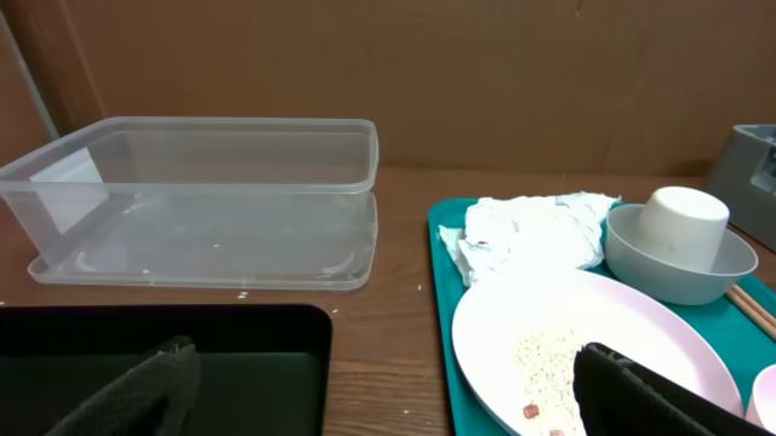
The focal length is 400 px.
the white cup at column 683, row 219 left/right of gripper: right
the black tray at column 70, row 346 left/right of gripper: left
the white napkin at column 526, row 231 left/right of gripper: right
the teal tray at column 745, row 346 left/right of gripper: right
fingertip approach offset of the white napkin at column 526, row 231: 10.7 inches
fingertip approach offset of the black tray at column 70, row 346: 5.6 inches
